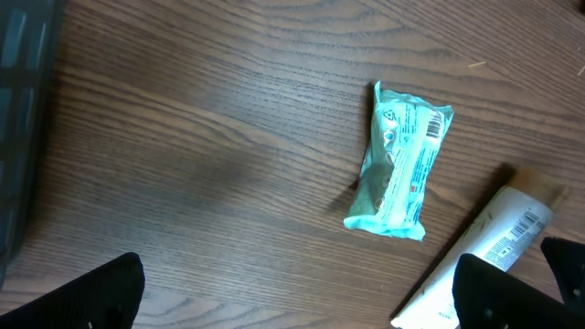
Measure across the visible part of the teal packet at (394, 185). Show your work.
True span ≈ 12.3 cm
Endpoints: (383, 235), (415, 97)
Span in pixels = sqrt((415 - 383)^2 + (235 - 97)^2) = 142 px
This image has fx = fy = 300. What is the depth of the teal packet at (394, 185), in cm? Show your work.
Distance from the camera = focal length * true span / span in pixels = 300 * 12.3 / 142 = 26.0 cm
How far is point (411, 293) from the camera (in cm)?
31.9
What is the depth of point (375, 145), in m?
0.254
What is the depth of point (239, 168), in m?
0.245
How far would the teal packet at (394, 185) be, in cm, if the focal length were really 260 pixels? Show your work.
Distance from the camera = focal length * true span / span in pixels = 260 * 12.3 / 142 = 22.5 cm
